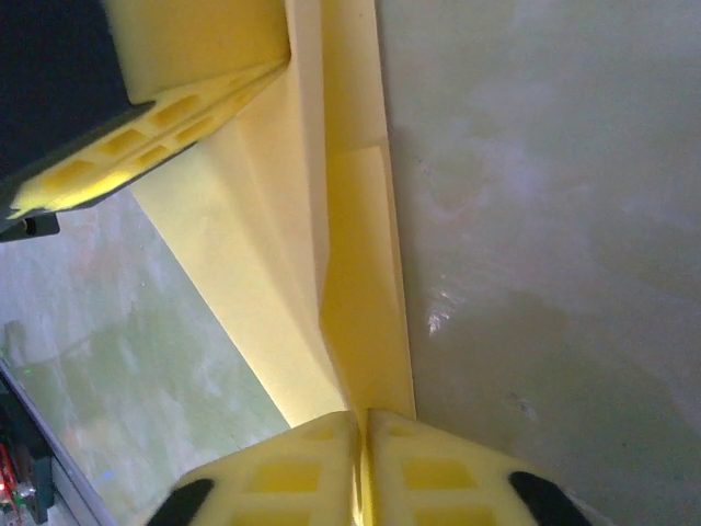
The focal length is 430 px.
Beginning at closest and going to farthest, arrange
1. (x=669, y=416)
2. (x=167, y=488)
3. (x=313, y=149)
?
(x=669, y=416), (x=313, y=149), (x=167, y=488)

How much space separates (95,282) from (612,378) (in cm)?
19.5

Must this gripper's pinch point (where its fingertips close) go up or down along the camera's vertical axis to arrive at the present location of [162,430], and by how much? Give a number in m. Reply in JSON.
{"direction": "down", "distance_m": 0.029}

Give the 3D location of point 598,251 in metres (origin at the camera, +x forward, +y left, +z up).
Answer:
(0.062, -0.036, 0.002)

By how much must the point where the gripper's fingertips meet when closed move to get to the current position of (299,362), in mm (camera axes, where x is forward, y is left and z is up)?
(13, 15, 12)

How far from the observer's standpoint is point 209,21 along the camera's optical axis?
0.071 metres

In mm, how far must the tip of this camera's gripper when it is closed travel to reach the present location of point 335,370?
14

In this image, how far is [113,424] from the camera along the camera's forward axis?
0.202 metres

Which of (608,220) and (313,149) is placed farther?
(313,149)

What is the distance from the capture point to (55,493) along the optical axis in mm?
300

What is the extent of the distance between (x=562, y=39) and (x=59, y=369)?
284 mm

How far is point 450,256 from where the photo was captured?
0.078 metres

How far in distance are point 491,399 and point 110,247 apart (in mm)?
157

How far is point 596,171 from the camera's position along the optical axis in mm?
61

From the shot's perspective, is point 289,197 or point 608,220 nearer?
point 608,220

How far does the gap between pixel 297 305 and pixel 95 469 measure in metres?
0.207

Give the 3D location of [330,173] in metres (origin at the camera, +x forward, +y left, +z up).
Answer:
(0.087, 0.005, 0.018)

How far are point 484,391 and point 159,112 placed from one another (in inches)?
3.01

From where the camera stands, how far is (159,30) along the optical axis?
65 millimetres

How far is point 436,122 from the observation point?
0.075m

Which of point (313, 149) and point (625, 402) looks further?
point (313, 149)

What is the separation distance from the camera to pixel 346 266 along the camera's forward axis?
88mm

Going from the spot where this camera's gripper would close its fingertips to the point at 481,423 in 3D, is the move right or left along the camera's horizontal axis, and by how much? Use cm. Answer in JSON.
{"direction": "right", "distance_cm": 2.2}

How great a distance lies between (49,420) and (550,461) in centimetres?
31.5

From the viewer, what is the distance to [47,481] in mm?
296

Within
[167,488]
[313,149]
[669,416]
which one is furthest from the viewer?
[167,488]

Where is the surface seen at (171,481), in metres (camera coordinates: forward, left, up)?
(0.171, 0.074, -0.088)
